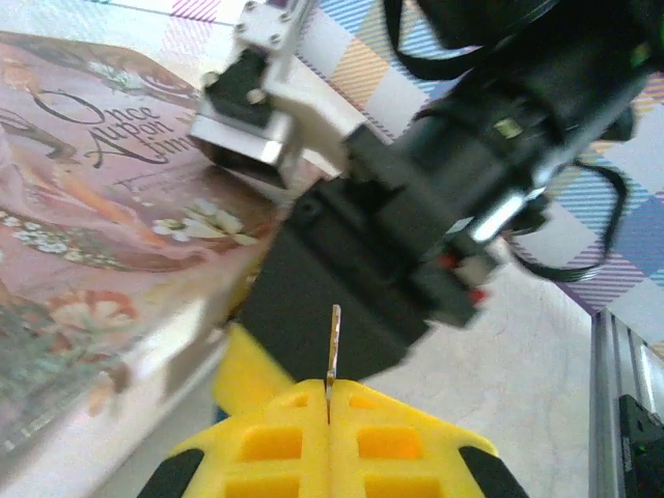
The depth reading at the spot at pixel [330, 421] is 2.8 inches.
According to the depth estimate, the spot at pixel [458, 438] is 2.6 inches from the camera.
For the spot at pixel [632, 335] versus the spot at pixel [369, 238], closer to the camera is the spot at pixel [369, 238].
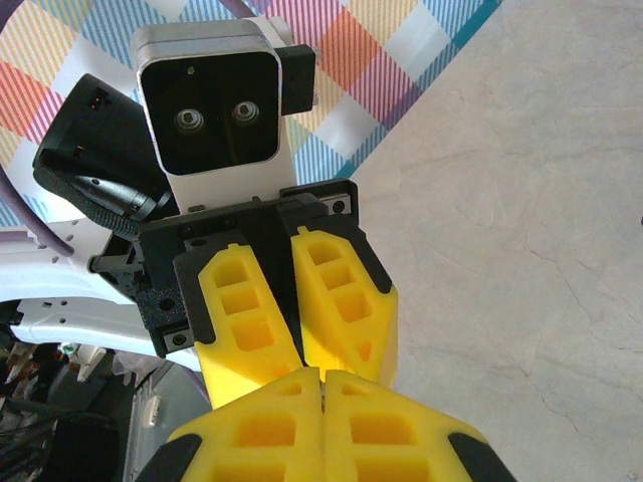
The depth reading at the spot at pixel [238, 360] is 4.1 inches.
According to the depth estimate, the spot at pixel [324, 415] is 2.7 inches from the camera.
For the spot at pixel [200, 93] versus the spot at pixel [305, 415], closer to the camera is the spot at pixel [305, 415].
